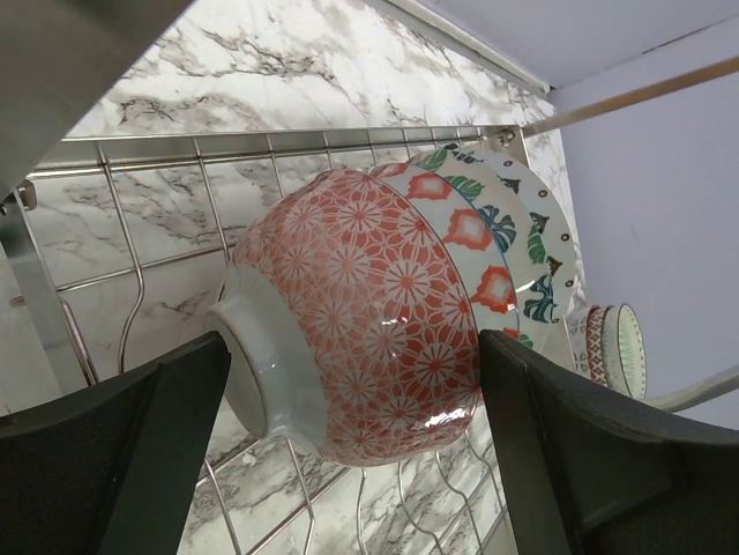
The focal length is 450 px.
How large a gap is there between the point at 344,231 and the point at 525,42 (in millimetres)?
564

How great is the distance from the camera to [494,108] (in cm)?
53.7

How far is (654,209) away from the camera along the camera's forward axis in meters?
0.685

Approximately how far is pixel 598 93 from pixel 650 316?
0.363 m

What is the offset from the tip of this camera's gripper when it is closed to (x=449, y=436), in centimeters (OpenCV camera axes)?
(3.3, 3.3, 0.2)

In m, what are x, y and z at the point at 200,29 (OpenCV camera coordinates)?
(-0.095, -0.139, 0.246)

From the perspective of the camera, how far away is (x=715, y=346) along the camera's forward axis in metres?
0.655

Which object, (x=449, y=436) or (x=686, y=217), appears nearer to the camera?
(x=449, y=436)

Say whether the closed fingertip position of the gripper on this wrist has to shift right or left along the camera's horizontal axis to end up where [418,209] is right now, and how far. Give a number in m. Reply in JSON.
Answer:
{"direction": "right", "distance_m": 0.023}

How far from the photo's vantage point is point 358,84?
34.4 cm

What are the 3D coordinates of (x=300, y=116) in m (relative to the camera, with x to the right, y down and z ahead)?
(-0.048, -0.109, 0.295)

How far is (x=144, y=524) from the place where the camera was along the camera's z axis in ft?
0.309

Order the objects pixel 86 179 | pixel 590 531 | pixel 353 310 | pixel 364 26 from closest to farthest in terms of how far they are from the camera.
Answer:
pixel 590 531, pixel 353 310, pixel 86 179, pixel 364 26

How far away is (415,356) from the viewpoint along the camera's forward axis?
0.130 m

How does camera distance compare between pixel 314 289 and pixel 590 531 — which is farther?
pixel 314 289

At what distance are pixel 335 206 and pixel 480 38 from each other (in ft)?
1.629

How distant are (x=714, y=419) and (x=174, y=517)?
2.624 feet

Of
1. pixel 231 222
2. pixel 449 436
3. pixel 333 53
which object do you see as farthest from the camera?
pixel 333 53

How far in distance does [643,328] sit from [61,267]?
30.31 inches

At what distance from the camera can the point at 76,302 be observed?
18.5cm

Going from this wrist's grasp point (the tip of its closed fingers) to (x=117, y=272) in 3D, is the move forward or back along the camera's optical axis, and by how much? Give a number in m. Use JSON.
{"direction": "forward", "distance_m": 0.050}

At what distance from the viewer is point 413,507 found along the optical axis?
1.091 feet

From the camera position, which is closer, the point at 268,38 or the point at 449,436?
the point at 449,436

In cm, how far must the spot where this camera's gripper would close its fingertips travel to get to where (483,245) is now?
5.7

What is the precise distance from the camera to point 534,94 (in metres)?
0.676

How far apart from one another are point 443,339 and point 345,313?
3.0 centimetres

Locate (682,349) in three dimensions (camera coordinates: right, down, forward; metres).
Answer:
(0.470, 0.100, 0.681)
